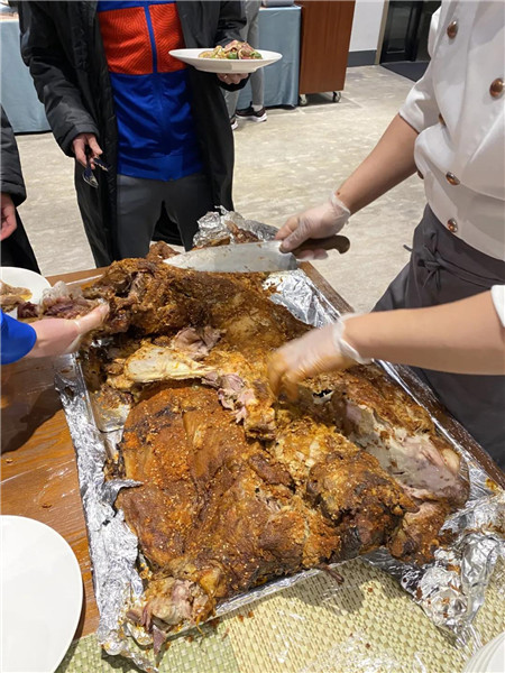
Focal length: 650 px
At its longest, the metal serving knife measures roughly 0.3m.
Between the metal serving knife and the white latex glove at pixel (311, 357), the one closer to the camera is the white latex glove.
